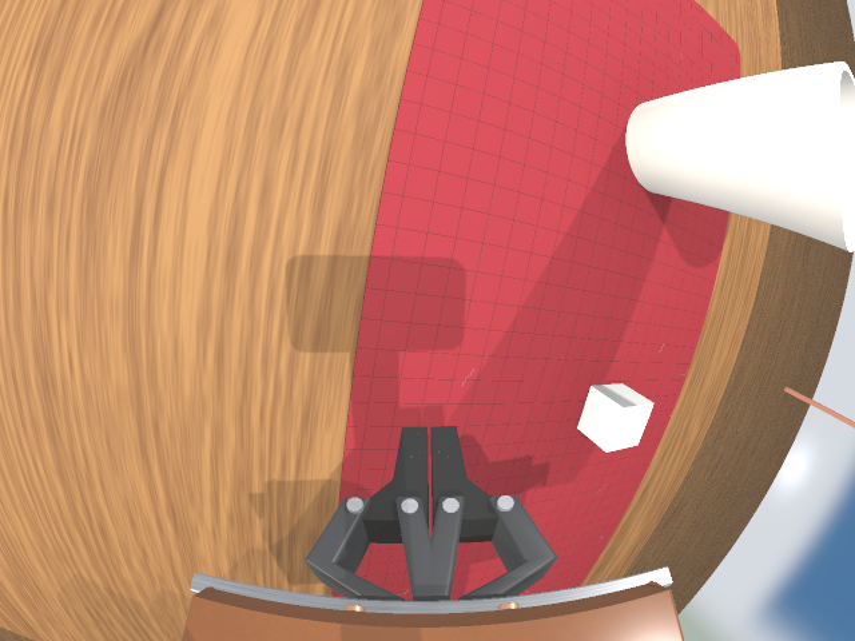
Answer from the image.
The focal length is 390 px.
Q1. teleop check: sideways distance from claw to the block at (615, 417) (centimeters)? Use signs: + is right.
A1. 9

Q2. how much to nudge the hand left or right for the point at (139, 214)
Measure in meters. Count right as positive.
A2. -0.10

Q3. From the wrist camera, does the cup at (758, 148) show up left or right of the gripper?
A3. right

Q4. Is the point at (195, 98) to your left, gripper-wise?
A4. Yep

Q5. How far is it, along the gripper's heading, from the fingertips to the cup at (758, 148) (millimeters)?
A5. 22

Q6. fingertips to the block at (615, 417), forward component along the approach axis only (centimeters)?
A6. 3

